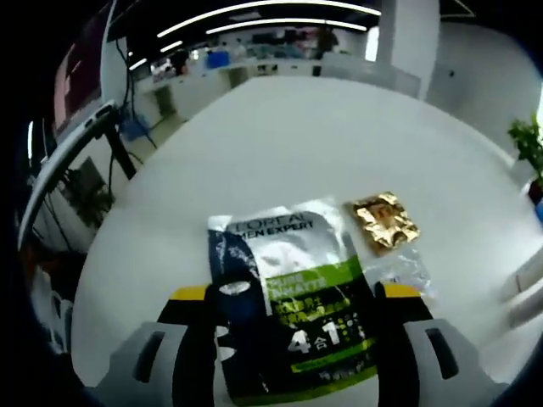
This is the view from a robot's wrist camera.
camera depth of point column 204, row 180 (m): 0.20
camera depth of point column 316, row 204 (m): 0.17
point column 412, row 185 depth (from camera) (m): 0.19
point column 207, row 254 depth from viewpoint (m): 0.14
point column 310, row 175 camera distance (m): 0.20
